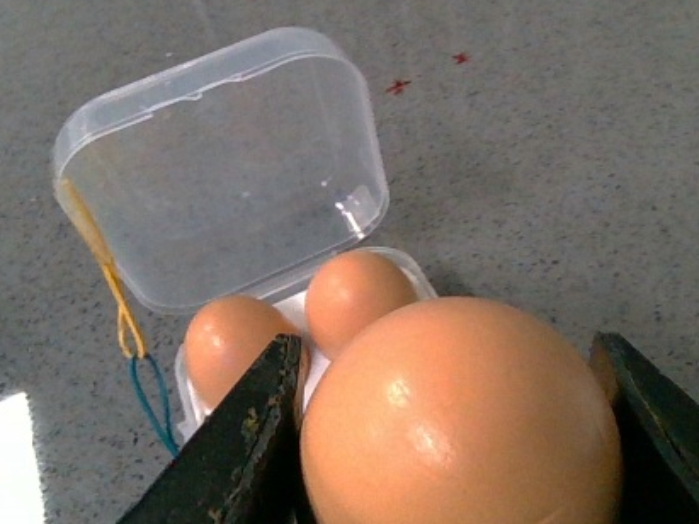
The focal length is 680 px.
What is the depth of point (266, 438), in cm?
7.5
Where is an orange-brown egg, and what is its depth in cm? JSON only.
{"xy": [461, 453], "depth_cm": 6.9}
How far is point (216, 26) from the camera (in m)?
0.523
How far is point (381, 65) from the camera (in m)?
0.443
